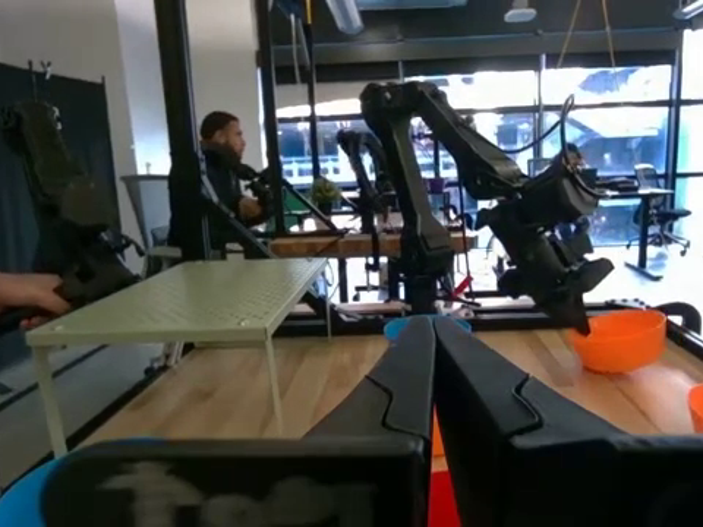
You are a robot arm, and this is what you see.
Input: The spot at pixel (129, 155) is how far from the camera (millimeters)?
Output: Around 3409 millimeters.
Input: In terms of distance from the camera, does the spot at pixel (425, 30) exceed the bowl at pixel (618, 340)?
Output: Yes.
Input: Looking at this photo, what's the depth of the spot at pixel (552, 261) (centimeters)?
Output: Around 59.9 centimeters.
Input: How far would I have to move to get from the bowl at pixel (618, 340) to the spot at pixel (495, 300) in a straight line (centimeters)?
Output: Around 33.7 centimeters.
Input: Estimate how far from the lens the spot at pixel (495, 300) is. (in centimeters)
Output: Around 88.7 centimeters.
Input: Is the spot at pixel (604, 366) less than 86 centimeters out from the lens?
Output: Yes.
